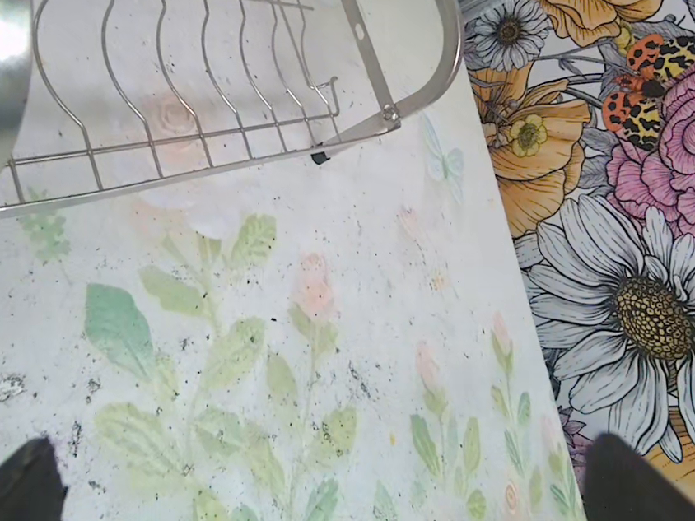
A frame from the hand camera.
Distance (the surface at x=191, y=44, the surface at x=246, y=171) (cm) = 9
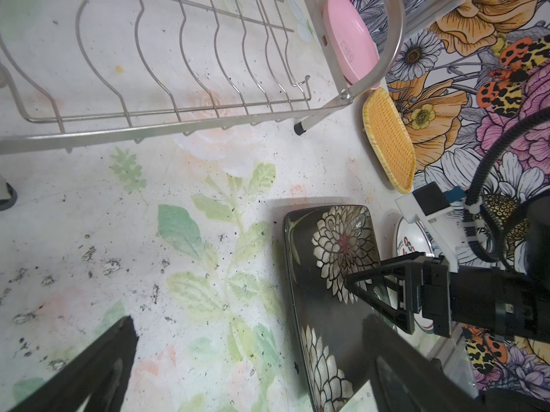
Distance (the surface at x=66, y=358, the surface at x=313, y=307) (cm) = 21
